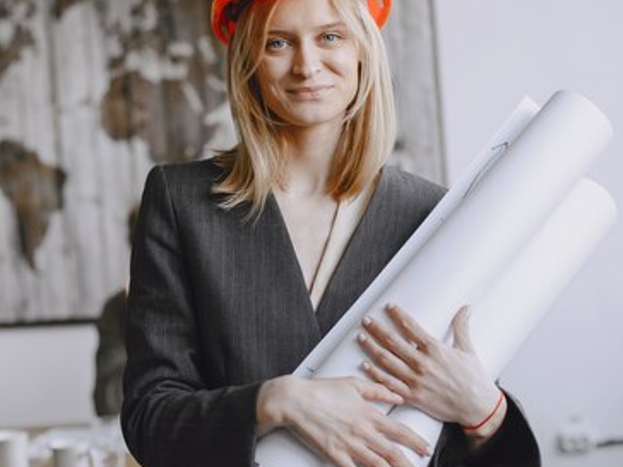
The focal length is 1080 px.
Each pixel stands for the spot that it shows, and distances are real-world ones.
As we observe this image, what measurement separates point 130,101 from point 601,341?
5.79ft

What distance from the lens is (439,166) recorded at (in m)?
3.61

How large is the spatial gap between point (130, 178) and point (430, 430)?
275cm

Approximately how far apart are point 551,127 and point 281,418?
445 mm

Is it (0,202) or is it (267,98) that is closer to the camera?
(267,98)

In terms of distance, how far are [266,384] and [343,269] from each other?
7.0 inches

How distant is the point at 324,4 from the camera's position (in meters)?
1.15

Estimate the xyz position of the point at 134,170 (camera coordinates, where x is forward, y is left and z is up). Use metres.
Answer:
(3.71, 0.61, 0.22)

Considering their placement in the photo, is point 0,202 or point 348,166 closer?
point 348,166

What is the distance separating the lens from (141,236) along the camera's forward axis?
1.19 metres

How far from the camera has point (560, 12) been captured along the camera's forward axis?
3.56 meters

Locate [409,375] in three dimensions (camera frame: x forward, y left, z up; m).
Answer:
(1.07, -0.10, -0.14)

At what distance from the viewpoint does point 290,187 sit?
1.23 meters

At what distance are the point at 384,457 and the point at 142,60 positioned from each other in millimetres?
2826

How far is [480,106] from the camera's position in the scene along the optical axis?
3600mm

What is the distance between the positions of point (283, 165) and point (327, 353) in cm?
23

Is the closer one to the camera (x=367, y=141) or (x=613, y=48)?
(x=367, y=141)

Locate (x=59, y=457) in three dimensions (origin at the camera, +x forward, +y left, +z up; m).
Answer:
(2.27, 0.54, -0.48)

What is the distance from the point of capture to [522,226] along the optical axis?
3.78ft

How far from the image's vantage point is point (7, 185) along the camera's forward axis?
3754 mm

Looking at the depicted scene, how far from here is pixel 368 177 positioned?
1.22m
